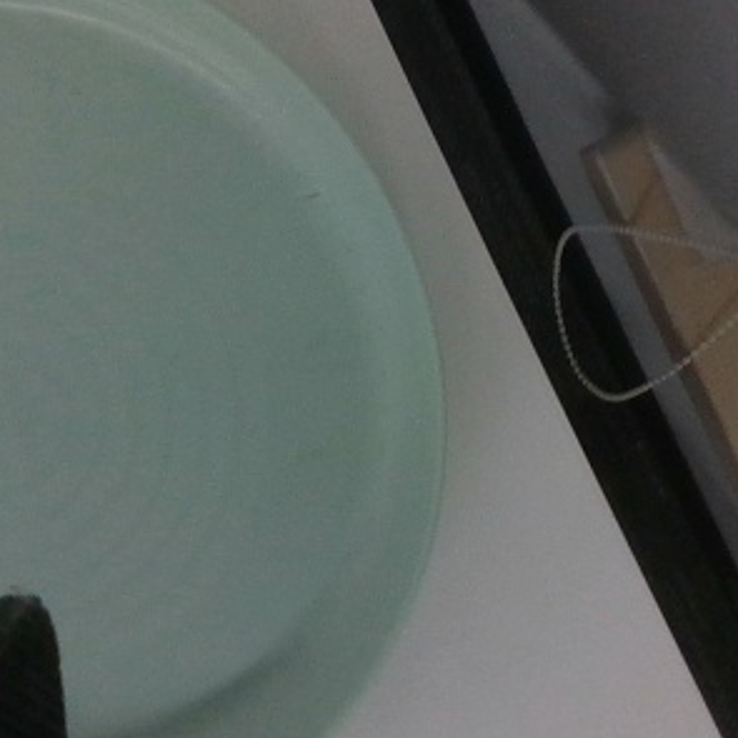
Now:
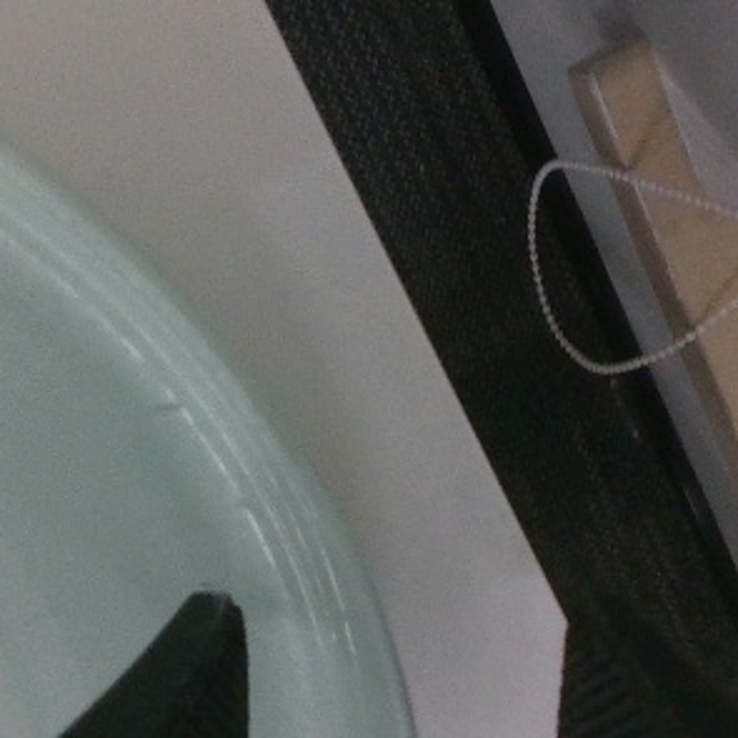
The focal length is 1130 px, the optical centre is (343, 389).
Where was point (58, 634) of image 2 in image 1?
[254, 334]
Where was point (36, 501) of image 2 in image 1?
[246, 254]
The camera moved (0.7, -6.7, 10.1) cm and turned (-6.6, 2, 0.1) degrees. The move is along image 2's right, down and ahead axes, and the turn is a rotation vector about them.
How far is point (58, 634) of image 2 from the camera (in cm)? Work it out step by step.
In image 1: (254, 334)
Lens distortion: small
With the camera's turn undone = (254, 334) rotated by (6.6, -2, -0.1) degrees = (213, 202)
Disparity in y = 202 - 634 = -432 px
Pixels from centre = 202 - 389 = -187 px
Depth = (focal length × move down - pixels from centre × move ahead) / disparity = (1130 × (-6.7) - (-187) × 10.1) / (-432) = (-7571 - (-1888.7)) / (-432) = -5682.3 / (-432) = 13.2 cm
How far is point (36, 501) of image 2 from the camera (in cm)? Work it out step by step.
In image 1: (246, 254)
Lens distortion: small
With the camera's turn undone = (246, 254) rotated by (6.6, -2, -0.1) degrees = (203, 119)
Disparity in y = 119 - 501 = -382 px
Pixels from centre = 119 - 389 = -270 px
Depth = (focal length × move down - pixels from centre × move ahead) / disparity = (1130 × (-6.7) - (-270) × 10.1) / (-382) = (-7571 - (-2727)) / (-382) = -4844 / (-382) = 12.7 cm
